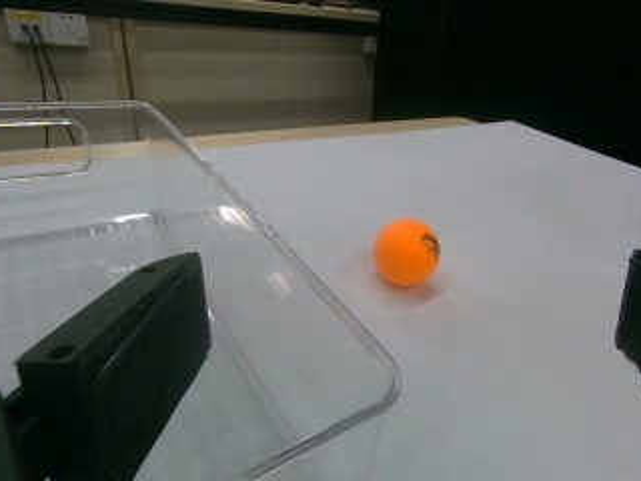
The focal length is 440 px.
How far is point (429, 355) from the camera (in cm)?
21.9
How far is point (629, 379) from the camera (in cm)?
22.4
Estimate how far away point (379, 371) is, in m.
0.11
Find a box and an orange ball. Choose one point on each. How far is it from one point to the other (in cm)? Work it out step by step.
Box: at (67, 213), depth: about 27.3 cm
Orange ball: at (405, 245), depth: about 24.6 cm
Gap in the image plane: about 21.2 cm
Depth gap = 27.3 - 24.6 = 2.7 cm
Distance = sqrt(gap in the image plane^2 + depth gap^2) = sqrt(21.2^2 + 2.7^2) = 21.4 cm
